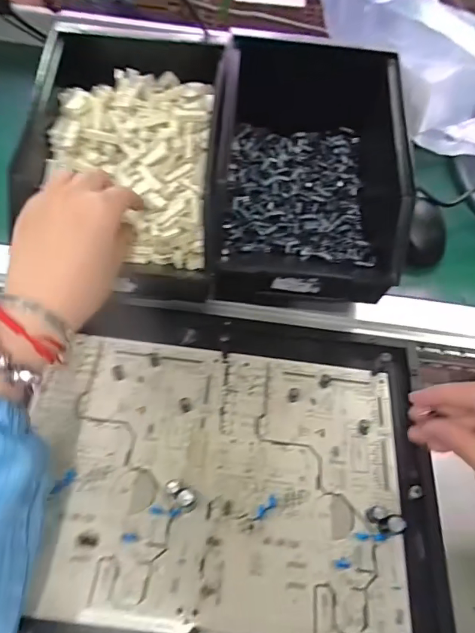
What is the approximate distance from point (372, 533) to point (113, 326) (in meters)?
0.263

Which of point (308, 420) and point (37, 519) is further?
point (308, 420)

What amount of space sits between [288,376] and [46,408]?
0.646ft

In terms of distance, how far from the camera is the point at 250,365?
37.1cm

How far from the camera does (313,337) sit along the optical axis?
391 mm

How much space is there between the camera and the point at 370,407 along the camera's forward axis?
35.9cm

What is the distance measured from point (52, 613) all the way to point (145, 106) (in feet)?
1.296

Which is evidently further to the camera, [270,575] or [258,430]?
[258,430]

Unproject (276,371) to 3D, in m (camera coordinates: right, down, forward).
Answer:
(0.034, 0.047, 0.369)

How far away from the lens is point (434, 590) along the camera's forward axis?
0.943 ft

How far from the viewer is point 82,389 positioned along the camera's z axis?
0.348m

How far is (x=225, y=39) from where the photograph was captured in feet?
1.286

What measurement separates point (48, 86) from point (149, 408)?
0.911 ft

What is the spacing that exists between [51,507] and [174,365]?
135 millimetres

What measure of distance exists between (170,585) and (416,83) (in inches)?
19.16

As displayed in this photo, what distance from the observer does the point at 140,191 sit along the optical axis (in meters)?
0.372

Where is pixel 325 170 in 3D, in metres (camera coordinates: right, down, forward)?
(0.094, -0.156, 0.461)

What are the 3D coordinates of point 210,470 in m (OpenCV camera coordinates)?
(-0.020, 0.115, 0.322)

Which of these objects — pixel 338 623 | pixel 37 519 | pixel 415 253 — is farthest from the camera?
pixel 415 253

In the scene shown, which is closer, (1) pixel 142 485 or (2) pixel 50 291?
(2) pixel 50 291

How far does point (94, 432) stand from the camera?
331 mm

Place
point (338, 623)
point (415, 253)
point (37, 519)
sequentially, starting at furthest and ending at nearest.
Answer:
1. point (415, 253)
2. point (338, 623)
3. point (37, 519)

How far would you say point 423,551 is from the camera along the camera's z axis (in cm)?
30.2
